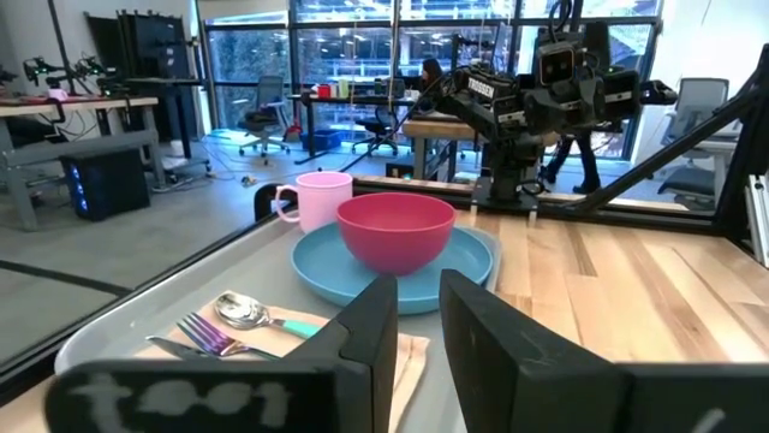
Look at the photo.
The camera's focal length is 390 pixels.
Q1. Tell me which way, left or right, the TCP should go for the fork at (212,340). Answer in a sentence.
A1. With respect to the fingers, the fork at (212,340) is located on the left.

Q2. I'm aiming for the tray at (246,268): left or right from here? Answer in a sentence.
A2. With the gripper as reference, the tray at (246,268) sits to the left.

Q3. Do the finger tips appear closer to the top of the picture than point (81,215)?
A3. No.

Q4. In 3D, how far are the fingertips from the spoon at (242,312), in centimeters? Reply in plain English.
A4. Straight-line range from the fingertips to the spoon at (242,312): 34.0 centimeters.

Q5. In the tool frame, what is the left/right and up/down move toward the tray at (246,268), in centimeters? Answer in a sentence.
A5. In the gripper frame, pointing the fingers straight at the tray at (246,268) calls for a shift of 19.5 centimeters left and 17.6 centimeters down.

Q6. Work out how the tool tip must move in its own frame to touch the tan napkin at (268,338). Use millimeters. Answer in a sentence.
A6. The fingertips will meet the tan napkin at (268,338) after a gripper-frame move of 124 millimeters left, 176 millimeters down and 212 millimeters forward.

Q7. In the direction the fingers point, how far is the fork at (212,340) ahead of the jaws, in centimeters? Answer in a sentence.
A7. Moving straight along its axis, the tool tip reaches the level of the fork at (212,340) after 20.2 centimeters.

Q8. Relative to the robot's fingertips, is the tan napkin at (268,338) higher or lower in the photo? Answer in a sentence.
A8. The tan napkin at (268,338) is lower in the photo.

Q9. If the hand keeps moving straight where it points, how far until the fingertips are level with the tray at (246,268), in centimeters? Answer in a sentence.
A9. The tray at (246,268) lies ahead of the gripper tips, along the gripper axis, by 35.7 centimeters.

